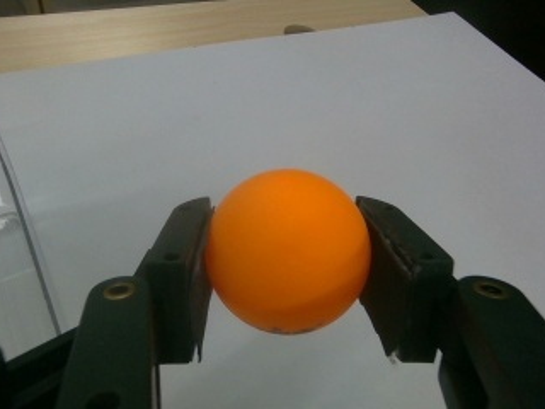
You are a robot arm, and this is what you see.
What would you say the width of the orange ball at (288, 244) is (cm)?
3.4 cm.
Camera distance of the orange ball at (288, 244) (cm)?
6.9 cm.
